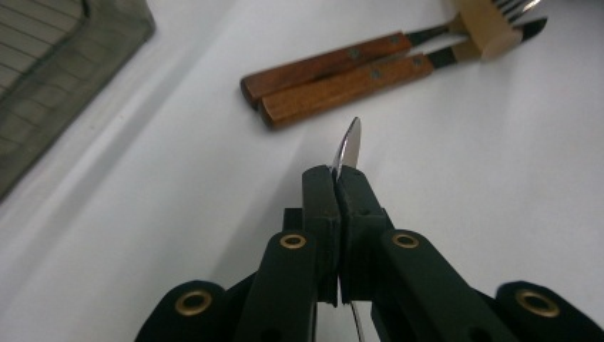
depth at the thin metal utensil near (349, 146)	12 cm.
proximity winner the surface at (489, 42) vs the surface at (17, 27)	The surface at (17, 27).
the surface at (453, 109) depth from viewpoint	17 cm.
